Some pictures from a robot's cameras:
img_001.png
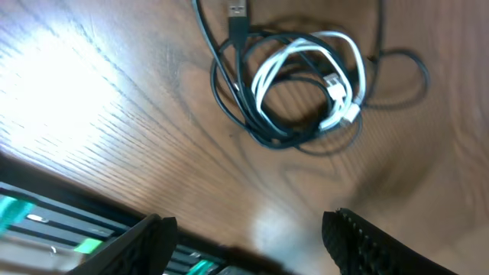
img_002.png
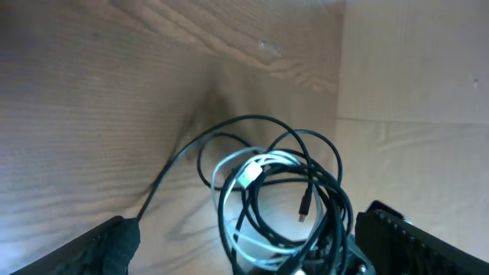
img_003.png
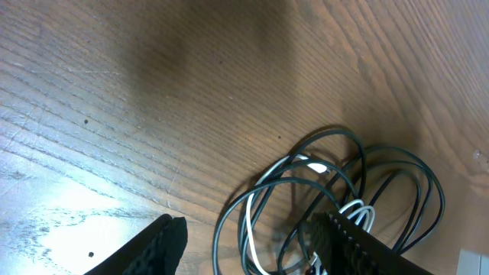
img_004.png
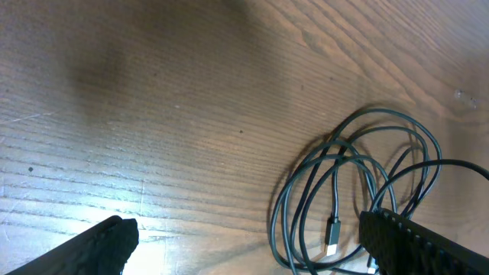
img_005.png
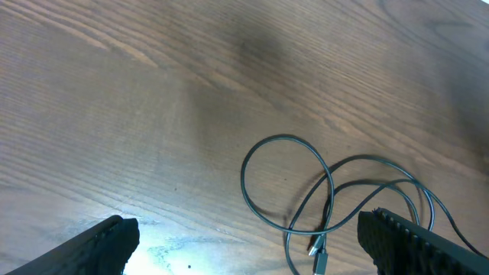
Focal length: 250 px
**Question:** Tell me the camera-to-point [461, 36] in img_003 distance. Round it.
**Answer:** 29 cm

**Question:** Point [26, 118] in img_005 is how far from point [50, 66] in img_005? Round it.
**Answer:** 7 cm

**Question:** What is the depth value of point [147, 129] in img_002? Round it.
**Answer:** 26 cm

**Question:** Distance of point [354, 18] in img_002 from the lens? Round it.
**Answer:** 83 cm

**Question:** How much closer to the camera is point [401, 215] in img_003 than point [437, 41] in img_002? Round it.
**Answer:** 38 cm

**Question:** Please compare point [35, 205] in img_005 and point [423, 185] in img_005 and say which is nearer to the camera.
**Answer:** point [35, 205] in img_005

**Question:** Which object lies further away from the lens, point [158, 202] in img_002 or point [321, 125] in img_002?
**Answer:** point [321, 125] in img_002

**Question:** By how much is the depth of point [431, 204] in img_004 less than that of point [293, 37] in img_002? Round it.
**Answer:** 14 cm

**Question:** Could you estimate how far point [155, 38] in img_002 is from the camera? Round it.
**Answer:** 25 cm

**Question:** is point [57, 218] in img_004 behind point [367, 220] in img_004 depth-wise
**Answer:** yes

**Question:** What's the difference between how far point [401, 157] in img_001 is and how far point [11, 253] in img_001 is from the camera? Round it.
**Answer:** 12 cm

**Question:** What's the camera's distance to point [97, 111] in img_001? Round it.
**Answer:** 21 cm

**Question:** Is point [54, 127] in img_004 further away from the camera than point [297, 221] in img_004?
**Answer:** no

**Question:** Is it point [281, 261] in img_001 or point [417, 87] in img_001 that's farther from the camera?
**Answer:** point [281, 261] in img_001

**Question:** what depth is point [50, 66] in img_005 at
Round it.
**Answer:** 29 cm

